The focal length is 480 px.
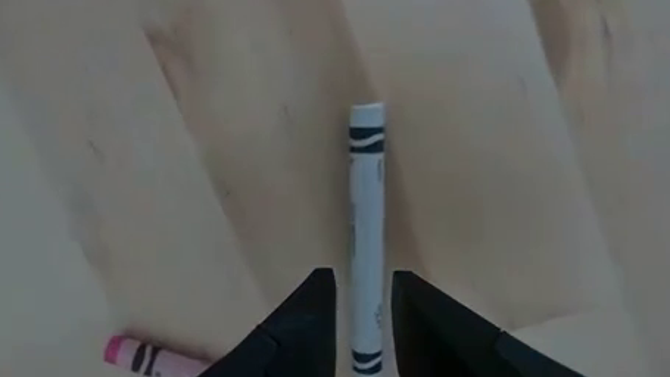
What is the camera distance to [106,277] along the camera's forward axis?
0.461ft

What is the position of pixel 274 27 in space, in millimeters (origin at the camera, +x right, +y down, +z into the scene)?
(-15, -41, 123)

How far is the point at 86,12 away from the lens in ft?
0.417

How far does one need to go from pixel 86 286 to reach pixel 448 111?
0.382 ft

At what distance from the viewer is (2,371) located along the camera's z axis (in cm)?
15.1

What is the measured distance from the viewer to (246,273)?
13.6 centimetres

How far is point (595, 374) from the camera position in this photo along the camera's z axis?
0.130m

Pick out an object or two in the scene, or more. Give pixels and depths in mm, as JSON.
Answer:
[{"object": "white crayon", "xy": [364, 245], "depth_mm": 129}, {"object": "pink crayon", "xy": [156, 364], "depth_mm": 138}]

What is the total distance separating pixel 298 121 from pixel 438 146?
37 millimetres

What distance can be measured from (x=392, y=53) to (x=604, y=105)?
5.3cm

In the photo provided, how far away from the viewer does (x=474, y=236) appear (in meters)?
0.127

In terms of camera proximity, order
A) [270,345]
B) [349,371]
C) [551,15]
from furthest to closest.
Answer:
[349,371]
[551,15]
[270,345]

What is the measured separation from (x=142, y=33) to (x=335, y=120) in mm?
56

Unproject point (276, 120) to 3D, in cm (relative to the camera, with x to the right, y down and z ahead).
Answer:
(-1.6, -1.8, 12.7)

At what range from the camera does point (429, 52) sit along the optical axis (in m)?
0.120

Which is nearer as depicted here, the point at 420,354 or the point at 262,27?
the point at 420,354

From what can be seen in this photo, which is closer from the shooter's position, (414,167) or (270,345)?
(270,345)

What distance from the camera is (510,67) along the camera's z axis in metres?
0.119
